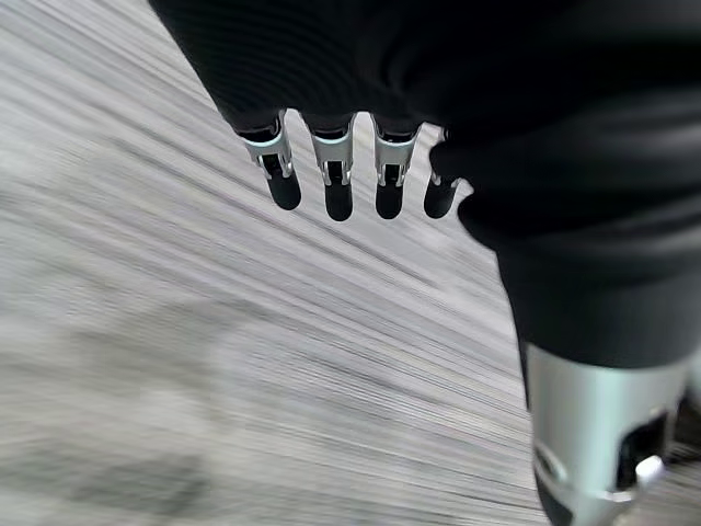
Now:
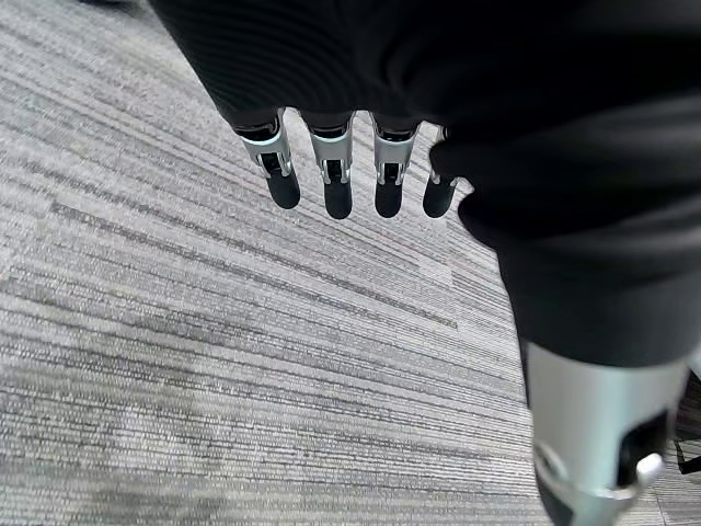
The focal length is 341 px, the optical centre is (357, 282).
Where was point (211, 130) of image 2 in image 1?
hidden
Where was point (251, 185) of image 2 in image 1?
hidden
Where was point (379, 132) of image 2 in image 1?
on the gripper
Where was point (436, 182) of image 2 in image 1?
on the gripper
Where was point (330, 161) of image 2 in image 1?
on the gripper
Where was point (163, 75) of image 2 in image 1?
hidden
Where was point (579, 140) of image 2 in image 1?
on the gripper
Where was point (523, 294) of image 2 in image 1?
on the gripper
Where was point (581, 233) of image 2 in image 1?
on the gripper
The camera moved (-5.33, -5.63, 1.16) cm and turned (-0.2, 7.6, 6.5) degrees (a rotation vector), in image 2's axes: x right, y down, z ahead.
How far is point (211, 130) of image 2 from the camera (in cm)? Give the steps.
Match in image 1: hidden, so can't triangulate
Depth ≈ 34.8 cm
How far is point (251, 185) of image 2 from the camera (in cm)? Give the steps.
Match in image 1: hidden, so can't triangulate
Depth ≈ 35.0 cm
